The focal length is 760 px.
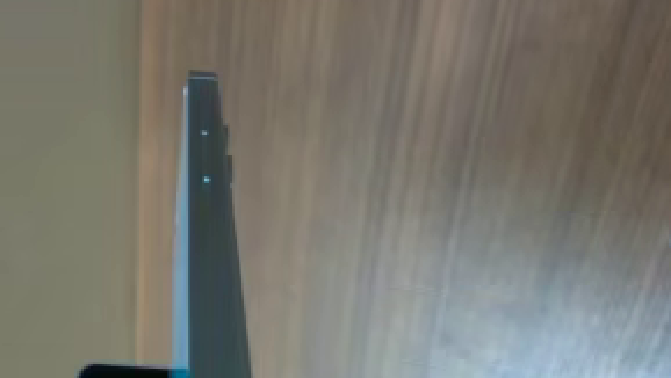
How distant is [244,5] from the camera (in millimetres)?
484

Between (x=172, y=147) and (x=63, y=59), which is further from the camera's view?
(x=172, y=147)

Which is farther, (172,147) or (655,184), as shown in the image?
(172,147)

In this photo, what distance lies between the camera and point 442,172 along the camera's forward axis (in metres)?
0.42

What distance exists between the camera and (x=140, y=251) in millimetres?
622

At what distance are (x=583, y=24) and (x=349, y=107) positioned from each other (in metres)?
0.14

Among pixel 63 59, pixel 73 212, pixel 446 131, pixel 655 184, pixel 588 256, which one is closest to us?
pixel 655 184

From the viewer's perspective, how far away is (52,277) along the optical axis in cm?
56.0

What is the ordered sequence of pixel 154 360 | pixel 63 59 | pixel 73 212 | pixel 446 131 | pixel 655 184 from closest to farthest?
pixel 655 184, pixel 446 131, pixel 63 59, pixel 73 212, pixel 154 360

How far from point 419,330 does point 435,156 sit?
0.10 m

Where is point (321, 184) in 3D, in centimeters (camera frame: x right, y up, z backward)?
(-1.0, 0.2, -47.3)

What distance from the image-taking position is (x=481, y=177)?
40.2cm

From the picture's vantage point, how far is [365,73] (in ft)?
1.43

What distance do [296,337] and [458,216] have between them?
0.17 meters

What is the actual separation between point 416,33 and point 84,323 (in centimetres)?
36.8

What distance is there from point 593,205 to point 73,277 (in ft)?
1.28

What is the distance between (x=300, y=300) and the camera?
509 millimetres

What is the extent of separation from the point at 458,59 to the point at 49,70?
0.28 meters

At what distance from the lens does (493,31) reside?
0.38m

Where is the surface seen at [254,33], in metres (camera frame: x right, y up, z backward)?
(-0.053, 0.097, -0.483)

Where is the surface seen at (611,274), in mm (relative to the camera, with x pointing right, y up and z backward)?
(125, -41, -369)

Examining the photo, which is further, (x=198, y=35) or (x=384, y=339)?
(x=198, y=35)

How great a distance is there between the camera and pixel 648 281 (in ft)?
1.18
